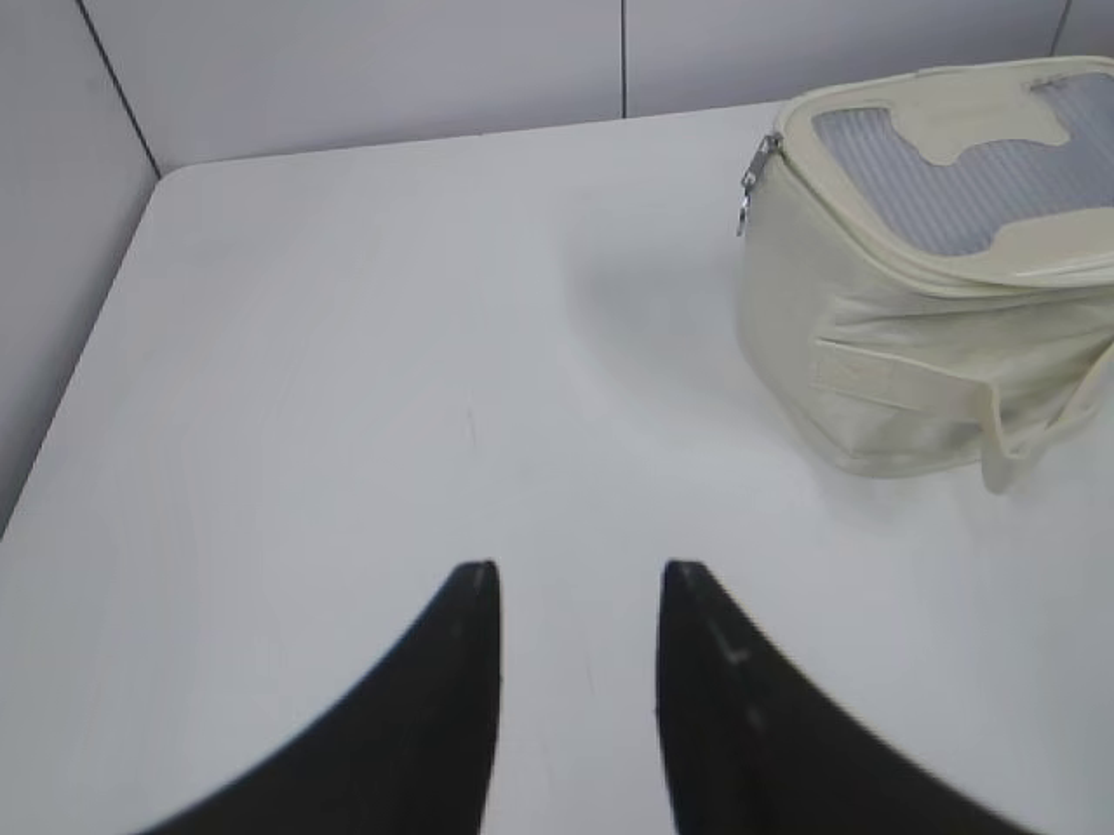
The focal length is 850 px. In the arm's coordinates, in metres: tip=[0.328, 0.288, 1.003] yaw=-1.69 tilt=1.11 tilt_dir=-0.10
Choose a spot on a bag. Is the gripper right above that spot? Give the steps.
Bag: at (905, 373)
Where the gripper would land: below the picture
Gap right in the picture ≈ 0.147 m
Gap up in the picture ≈ 0.213 m
Picture right, in the arm's axes = (cos(yaw), sin(yaw)) = (cos(-1.69), sin(-1.69)) = (-0.119, -0.993)
Picture up, in the arm's axes = (-sin(yaw), cos(yaw)) = (0.993, -0.119)
Move = gap right × picture right + gap up × picture up = 0.147 × (-0.119, -0.993) + 0.213 × (0.993, -0.119) = (0.194, -0.171) m
New position = tip + move = (0.328, 0.288) + (0.194, -0.171) = (0.522, 0.117) m
Length of the move = √(0.194² + (-0.171)²) = 0.259 m
Lined up (within 0.02 m)? 0.259 ≥ 0.02, so no
